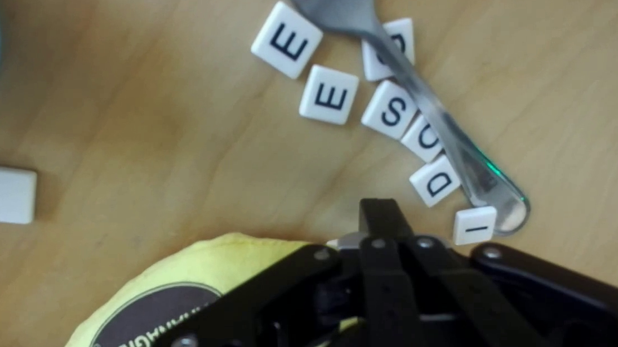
The segment joining point (x=481, y=205) and the fork at (x=444, y=120) has a length of 0.056 m.
The camera is separated from the fork at (x=444, y=120) by 0.162 m.
Point (x=528, y=231) lies at a distance from point (x=130, y=246) of about 0.193 m.
The camera depth at point (x=481, y=205) is 0.194 m.
Of point (x=528, y=231) and point (x=148, y=254), the one with the larger depth is point (x=528, y=231).
Point (x=130, y=246) is at a depth of 0.154 m.
Measured from the camera, point (x=567, y=177) is 0.207 m away.
